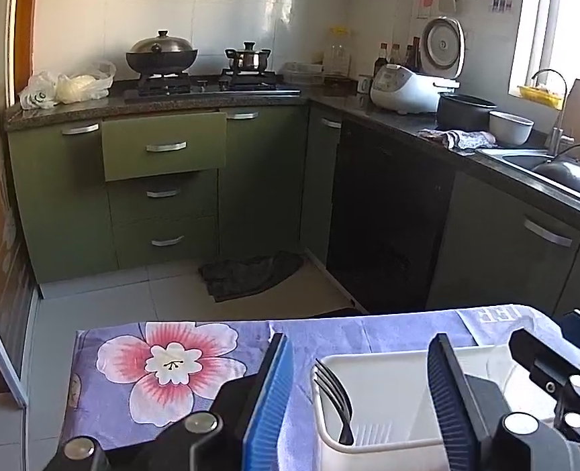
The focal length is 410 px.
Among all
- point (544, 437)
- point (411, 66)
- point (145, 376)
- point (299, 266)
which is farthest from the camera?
point (299, 266)

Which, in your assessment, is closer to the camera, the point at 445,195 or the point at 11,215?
the point at 445,195

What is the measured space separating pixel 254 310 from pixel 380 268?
554mm

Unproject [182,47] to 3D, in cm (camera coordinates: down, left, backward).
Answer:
(-78.4, 47.5, -158.0)

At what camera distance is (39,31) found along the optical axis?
1534 mm

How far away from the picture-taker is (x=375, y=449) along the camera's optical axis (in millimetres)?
161

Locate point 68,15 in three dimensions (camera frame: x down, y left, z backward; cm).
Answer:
(-103.1, 110.4, -156.2)

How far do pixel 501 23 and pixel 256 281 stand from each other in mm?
1506

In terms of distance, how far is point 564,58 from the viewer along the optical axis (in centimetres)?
121.4

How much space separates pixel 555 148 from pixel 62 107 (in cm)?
178.2

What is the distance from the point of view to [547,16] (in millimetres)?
1226

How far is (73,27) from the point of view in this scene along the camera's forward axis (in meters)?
1.602

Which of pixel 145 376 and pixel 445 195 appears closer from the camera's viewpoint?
pixel 145 376

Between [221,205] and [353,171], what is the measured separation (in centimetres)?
60.0

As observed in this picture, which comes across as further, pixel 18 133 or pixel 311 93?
pixel 311 93

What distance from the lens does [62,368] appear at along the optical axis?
49.67 inches

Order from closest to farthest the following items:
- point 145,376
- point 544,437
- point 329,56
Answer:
point 544,437
point 145,376
point 329,56

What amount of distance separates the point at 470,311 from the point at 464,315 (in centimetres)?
1.5

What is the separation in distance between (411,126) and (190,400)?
109.2 cm

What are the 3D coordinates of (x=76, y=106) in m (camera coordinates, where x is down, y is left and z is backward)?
(-0.499, 0.855, -1.418)

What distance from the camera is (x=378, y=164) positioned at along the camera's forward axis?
1309mm

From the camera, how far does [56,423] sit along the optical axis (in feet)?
3.457

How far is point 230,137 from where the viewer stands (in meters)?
1.612
